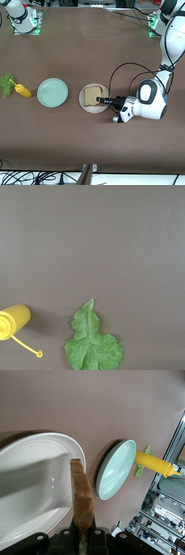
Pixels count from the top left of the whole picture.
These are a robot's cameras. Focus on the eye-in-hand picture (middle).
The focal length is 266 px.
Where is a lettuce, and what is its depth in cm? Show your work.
Position in the image: (92, 346)
Endpoints: (66, 356), (105, 333)
Span in pixels = sqrt((105 - 66)**2 + (356 - 333)**2) = 45 px
True span ~ 9.6 cm
Depth = focal length * true span / span in pixels = 266 * 9.6 / 45 = 56.7 cm
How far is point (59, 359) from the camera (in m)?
0.578
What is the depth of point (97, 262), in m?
0.543
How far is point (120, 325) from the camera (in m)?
0.562
